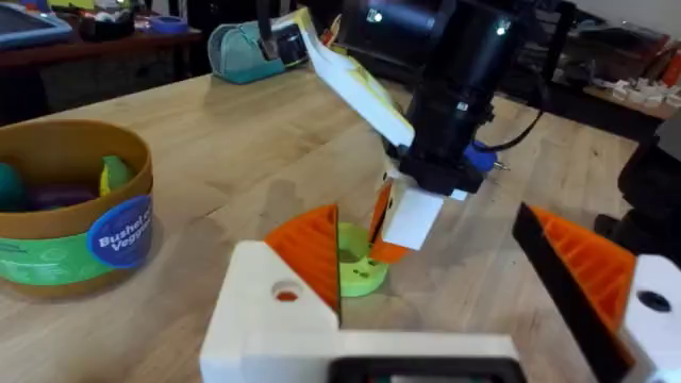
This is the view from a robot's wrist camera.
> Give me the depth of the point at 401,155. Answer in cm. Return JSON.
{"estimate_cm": 27.9}
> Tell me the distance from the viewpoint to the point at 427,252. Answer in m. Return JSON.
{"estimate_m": 0.422}
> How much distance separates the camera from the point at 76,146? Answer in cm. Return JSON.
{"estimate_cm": 33.7}
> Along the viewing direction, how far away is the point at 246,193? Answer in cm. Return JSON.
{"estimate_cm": 46.0}
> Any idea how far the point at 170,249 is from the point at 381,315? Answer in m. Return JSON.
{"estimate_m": 0.207}
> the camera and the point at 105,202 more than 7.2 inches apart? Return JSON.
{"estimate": true}
